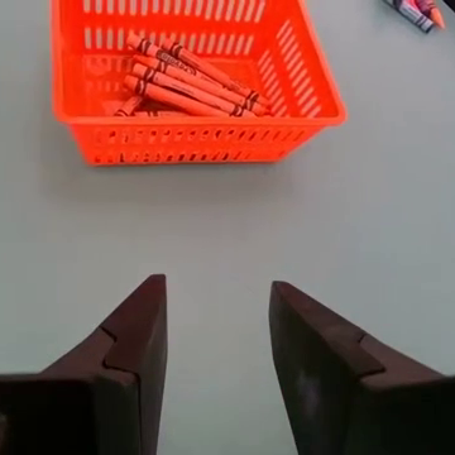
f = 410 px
Which side of the image, left or right, is farther from the orange crayon at column 151, row 62?
right
Starting at the middle of the photo, does the path to the orange crayon at column 151, row 62 head towards or away from the right border?
away from
